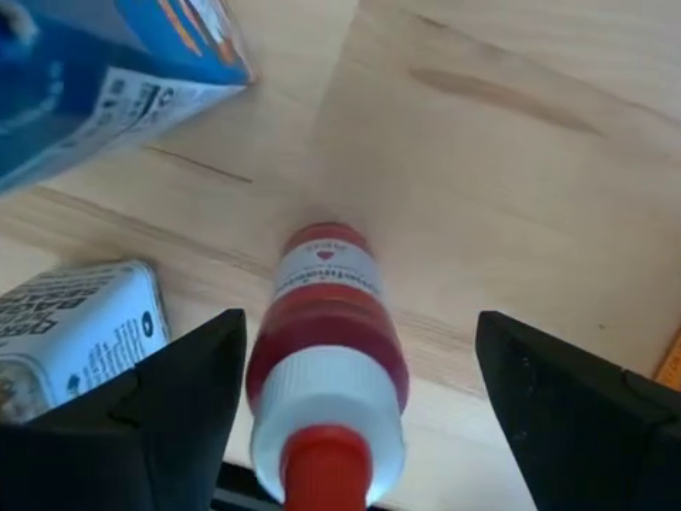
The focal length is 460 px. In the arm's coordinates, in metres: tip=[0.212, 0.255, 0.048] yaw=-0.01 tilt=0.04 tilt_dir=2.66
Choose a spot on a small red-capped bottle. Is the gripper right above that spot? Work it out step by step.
Small red-capped bottle: pixel (327, 374)
Going straight down, the gripper lands at: (367, 331)
Gap right in the picture ≈ -0.008 m
Gap up in the picture ≈ 0.007 m (as if seen from straight overhead; perspective puts the point's pixel below the landing spot)
Picture right, in the arm's axes = (cos(yaw), sin(yaw)) = (cos(-0.01), sin(-0.01)) = (1.000, -0.010)
Picture up, in the arm's axes = (-sin(yaw), cos(yaw)) = (0.010, 1.000)
Move = gap right × picture right + gap up × picture up = -0.008 × (1.000, -0.010) + 0.007 × (0.010, 1.000) = (-0.008, 0.007) m
Goal = tip + move = (0.212, 0.255) + (-0.008, 0.007) = (0.204, 0.262) m
Length of the move = √((-0.008)² + 0.007²) = 0.011 m
Lined up (within 0.02 m)? 0.011 < 0.02, so yes
